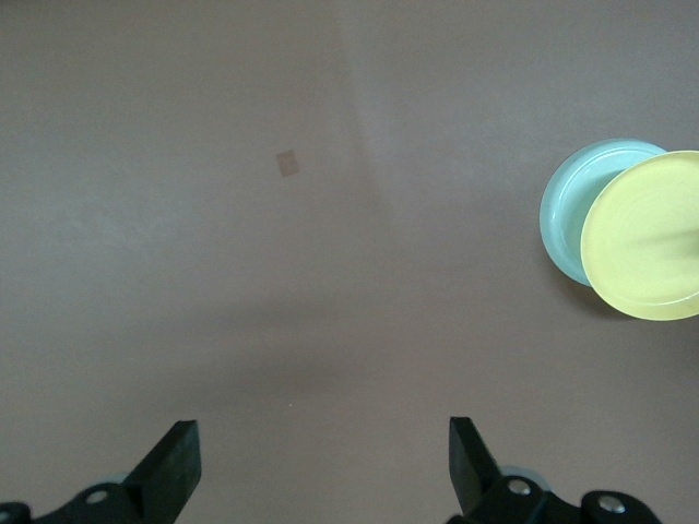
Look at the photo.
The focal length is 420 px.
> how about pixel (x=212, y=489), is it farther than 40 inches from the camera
no
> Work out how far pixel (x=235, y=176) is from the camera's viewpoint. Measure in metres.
Around 0.536 metres.
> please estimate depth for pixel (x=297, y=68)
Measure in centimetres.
It's about 51.4 centimetres away.
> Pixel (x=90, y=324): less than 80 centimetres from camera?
yes
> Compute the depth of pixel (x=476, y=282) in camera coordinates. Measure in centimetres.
About 52.9 centimetres.
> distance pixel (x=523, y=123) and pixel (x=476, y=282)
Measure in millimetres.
Straight line: 198 millimetres.
